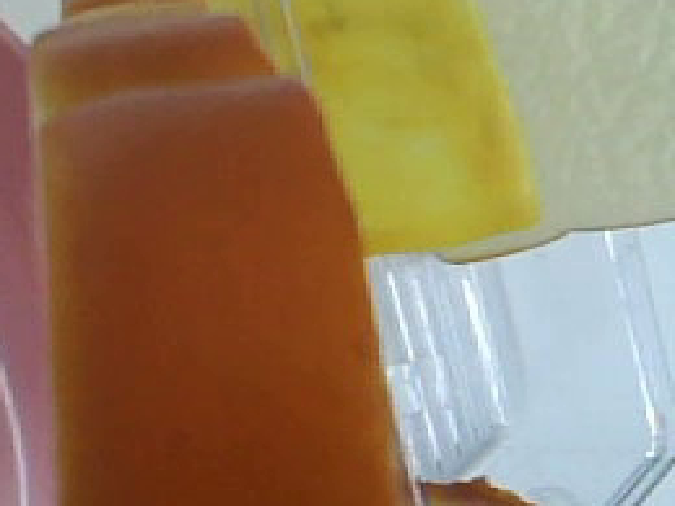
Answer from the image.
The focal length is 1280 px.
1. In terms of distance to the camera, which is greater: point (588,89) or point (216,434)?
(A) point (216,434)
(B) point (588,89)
(B)
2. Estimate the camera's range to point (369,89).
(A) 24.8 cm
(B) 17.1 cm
(A)
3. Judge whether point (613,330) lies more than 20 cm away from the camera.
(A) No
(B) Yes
(B)
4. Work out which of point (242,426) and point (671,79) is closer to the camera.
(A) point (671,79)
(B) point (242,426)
(B)
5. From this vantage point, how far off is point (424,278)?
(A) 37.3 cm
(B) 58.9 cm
(A)
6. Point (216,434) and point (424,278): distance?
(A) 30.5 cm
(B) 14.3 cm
(A)
